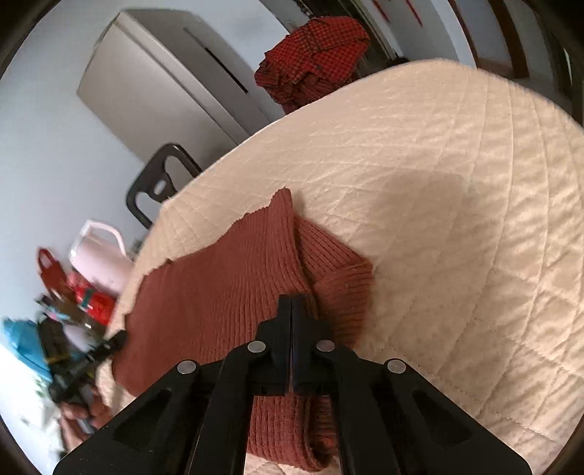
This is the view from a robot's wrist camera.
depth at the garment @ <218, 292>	180 mm.
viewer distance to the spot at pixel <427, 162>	140 mm.
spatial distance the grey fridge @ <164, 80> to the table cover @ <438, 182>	1177 mm.
